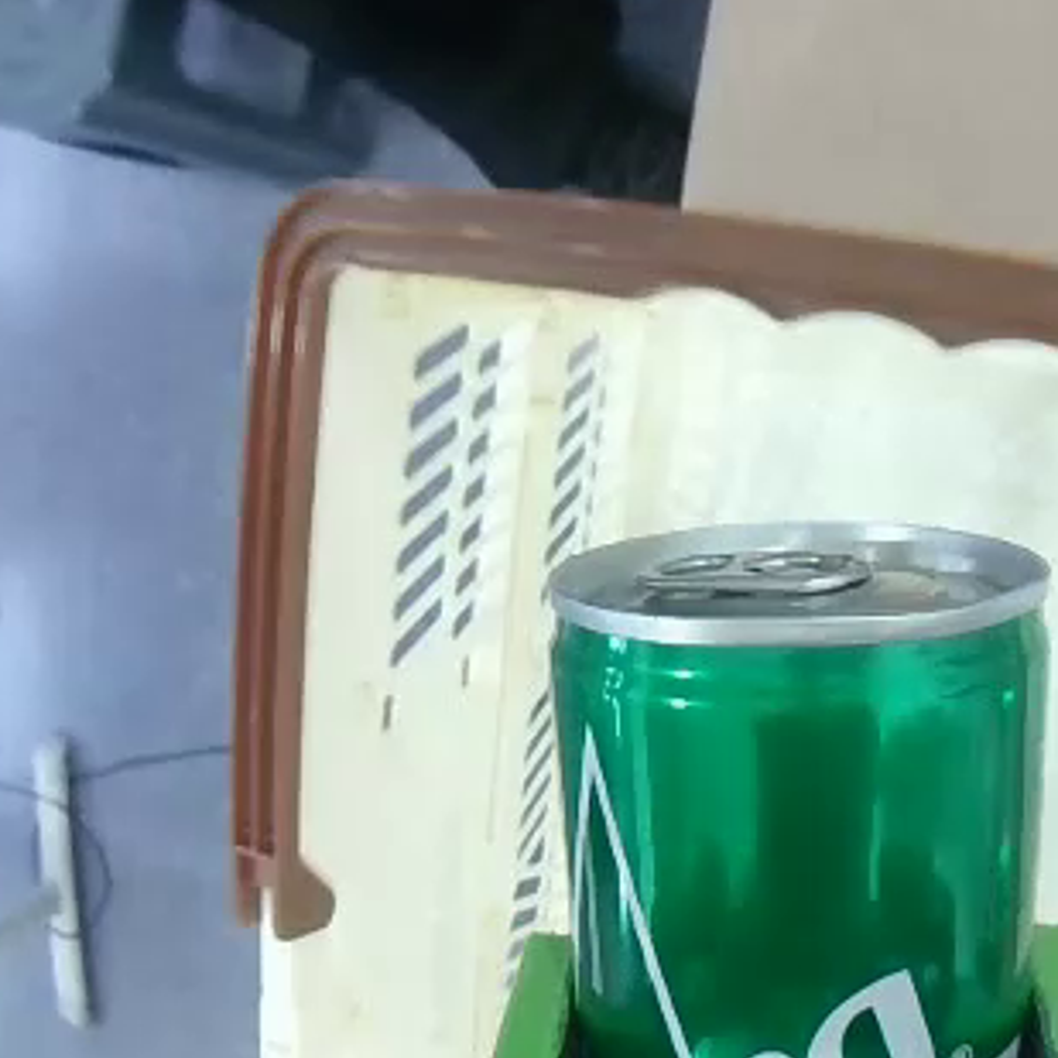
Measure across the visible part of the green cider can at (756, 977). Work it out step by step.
True size ≈ 4.5 cm
Endpoints: (576, 977), (1025, 977)
Apparent size = 1025 - 576 = 449 px
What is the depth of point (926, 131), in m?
0.362
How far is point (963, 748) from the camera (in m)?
0.110
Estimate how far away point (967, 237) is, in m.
0.367
